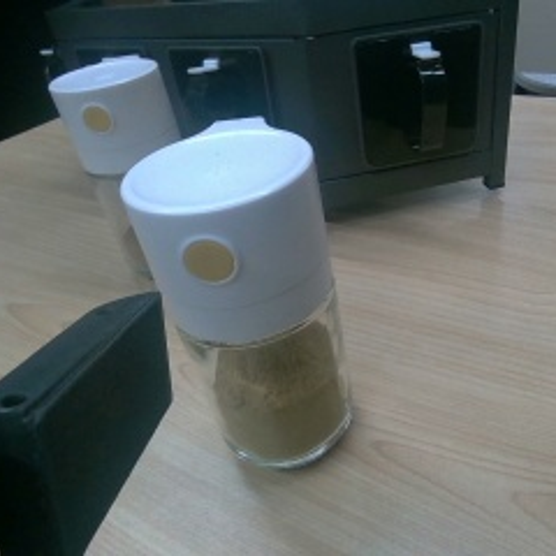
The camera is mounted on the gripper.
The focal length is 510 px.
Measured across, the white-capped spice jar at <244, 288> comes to 0.053 m.
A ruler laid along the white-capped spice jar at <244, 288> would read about 0.132 m.
